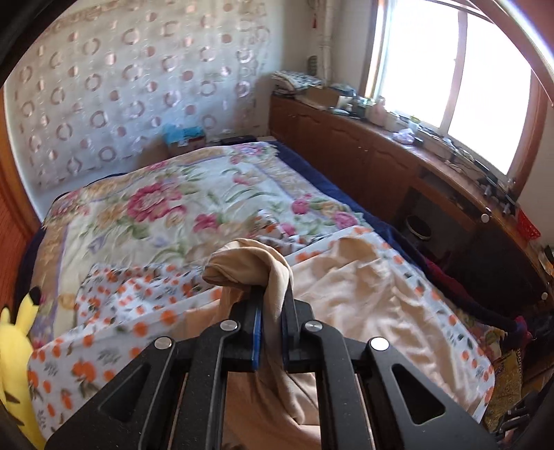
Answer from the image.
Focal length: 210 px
camera range gap the point at <342, 100> over the orange-dotted sheet @ <114, 304>	898mm
measured depth of the patterned curtain @ <138, 86>	1046mm
the wooden cabinet @ <363, 152> to the peach cloth @ <360, 287> straight line	1198mm
point-to-point distance the point at <161, 136>–the flowered quilt @ <166, 204>	1031mm
measured depth of the point at <334, 251>	329mm
